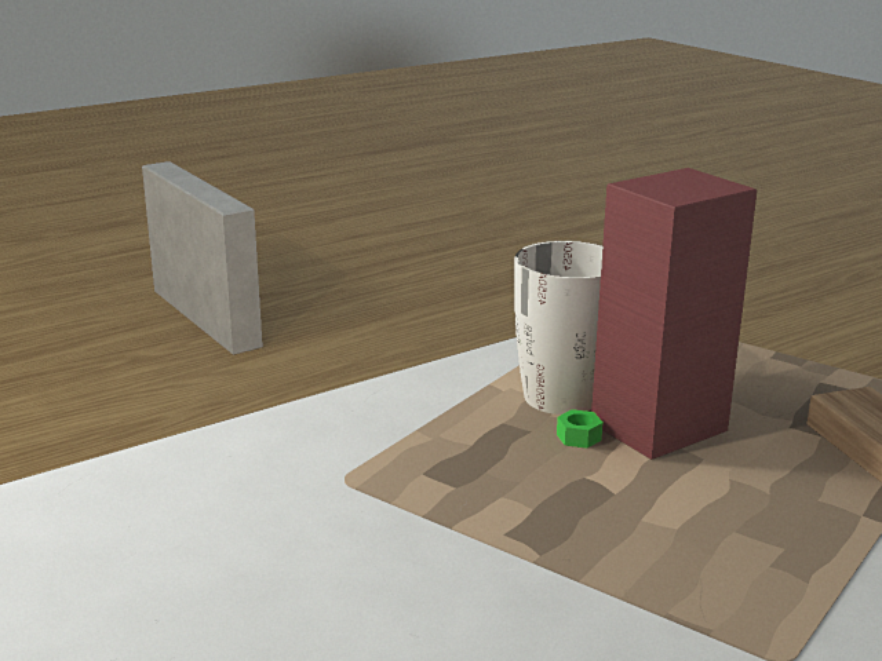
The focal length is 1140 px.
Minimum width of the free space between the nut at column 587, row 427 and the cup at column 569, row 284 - 15 mm
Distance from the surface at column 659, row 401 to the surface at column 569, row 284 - 93 mm
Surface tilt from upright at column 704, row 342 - 0 deg
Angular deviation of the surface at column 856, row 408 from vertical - 90 deg
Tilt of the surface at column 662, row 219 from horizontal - 90 deg
